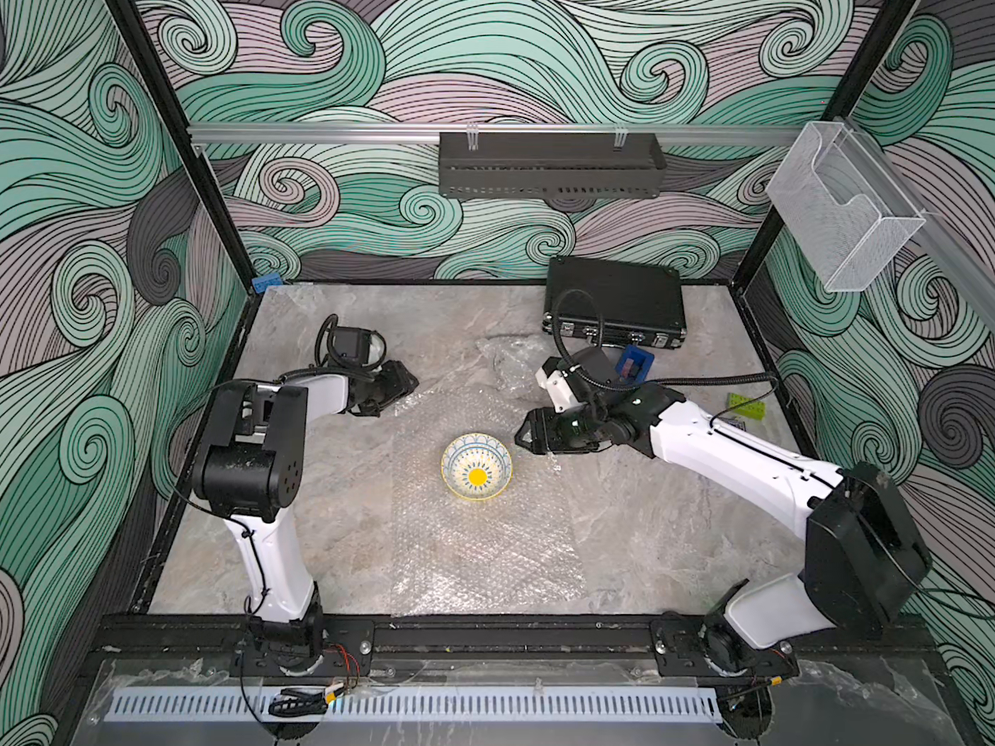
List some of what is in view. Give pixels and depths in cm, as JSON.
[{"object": "black base rail", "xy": [127, 643], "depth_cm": 75.2}, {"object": "blue tape dispenser", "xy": [634, 362], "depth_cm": 100.7}, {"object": "blue corner clip", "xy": [260, 284], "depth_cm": 124.4}, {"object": "white slotted cable duct", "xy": [123, 703], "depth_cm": 70.8}]
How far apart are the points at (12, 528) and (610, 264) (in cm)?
115.2
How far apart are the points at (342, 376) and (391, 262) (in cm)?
56.3
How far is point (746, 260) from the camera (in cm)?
122.3
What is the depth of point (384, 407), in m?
0.936
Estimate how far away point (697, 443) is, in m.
0.546
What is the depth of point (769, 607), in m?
0.570
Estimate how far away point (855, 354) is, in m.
0.917
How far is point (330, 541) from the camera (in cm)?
85.0
